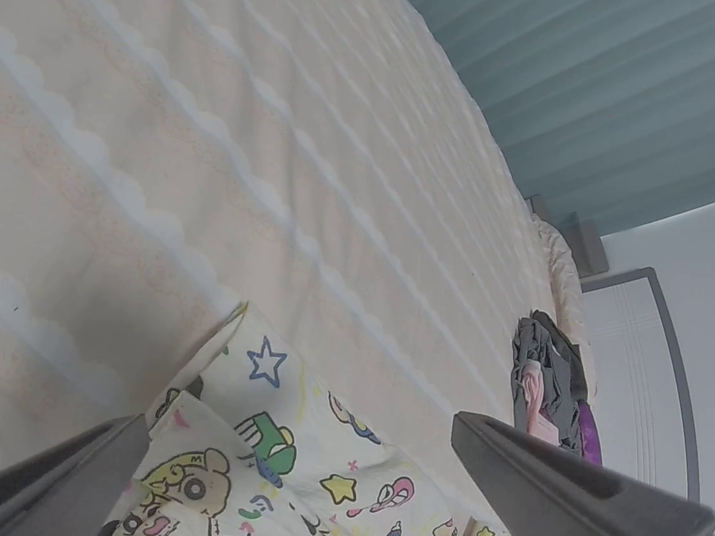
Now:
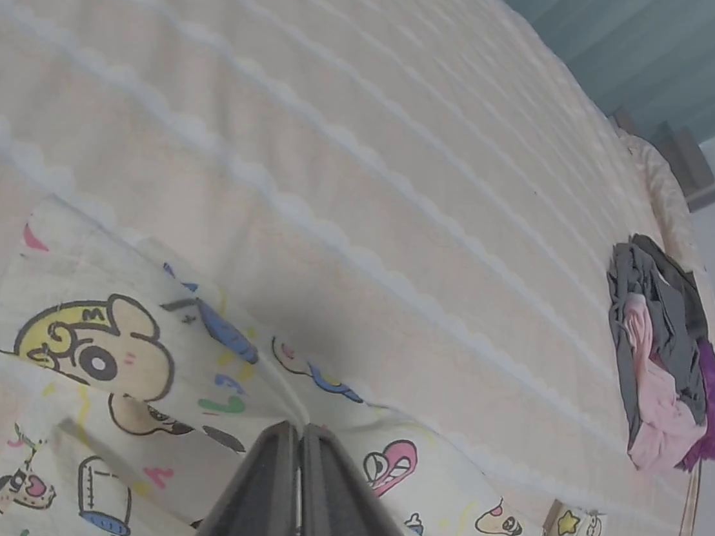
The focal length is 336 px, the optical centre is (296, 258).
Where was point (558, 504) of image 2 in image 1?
[473, 521]
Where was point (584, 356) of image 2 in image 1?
[493, 405]
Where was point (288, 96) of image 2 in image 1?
[331, 176]
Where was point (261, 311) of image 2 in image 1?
[314, 364]
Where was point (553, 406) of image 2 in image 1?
hidden
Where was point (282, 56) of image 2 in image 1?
[327, 135]
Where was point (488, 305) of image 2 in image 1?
[439, 363]
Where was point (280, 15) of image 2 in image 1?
[325, 90]
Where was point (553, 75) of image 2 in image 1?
[494, 165]
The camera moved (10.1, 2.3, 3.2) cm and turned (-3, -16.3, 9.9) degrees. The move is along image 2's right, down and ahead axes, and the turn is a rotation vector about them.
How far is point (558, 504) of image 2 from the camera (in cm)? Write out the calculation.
In image 1: (473, 521)
Lens distortion: too large to triangulate
Estimated depth ~ 21.1 cm
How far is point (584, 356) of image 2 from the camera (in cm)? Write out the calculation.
In image 1: (493, 405)
Lens distortion: too large to triangulate
Estimated depth ~ 29.2 cm
